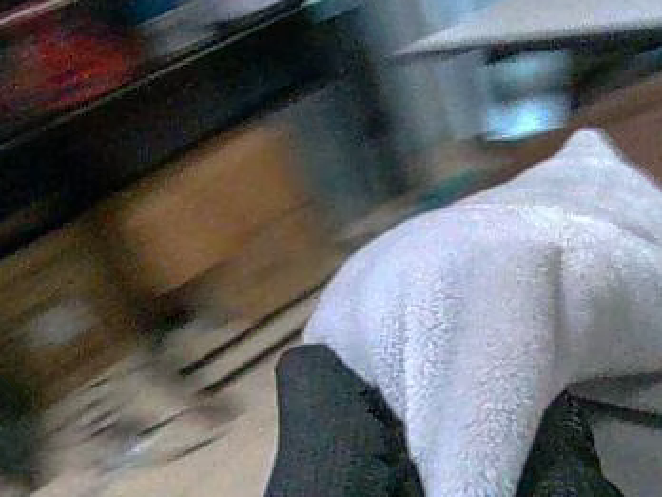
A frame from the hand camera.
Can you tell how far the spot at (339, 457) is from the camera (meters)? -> 0.06 meters, roughly.
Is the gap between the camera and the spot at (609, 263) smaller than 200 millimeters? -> yes
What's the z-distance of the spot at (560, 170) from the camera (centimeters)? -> Roughly 15 centimeters.
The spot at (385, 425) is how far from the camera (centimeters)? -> It's roughly 7 centimeters from the lens.
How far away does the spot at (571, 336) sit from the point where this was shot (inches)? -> Approximately 3 inches.
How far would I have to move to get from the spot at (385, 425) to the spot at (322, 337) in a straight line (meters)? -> The distance is about 0.02 meters.
